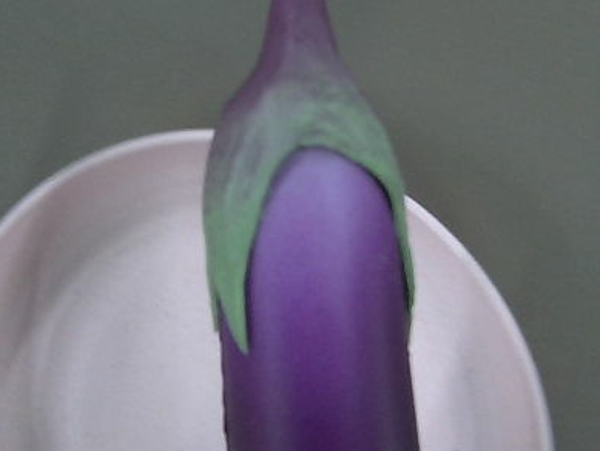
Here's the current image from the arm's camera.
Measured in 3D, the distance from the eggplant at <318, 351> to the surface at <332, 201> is 2cm.
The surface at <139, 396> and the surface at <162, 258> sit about 5cm from each other.
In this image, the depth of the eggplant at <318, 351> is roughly 11cm.
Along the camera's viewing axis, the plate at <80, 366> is 26cm out.
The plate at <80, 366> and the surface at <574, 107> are 20cm apart.
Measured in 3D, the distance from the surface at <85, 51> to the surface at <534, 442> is 21cm.
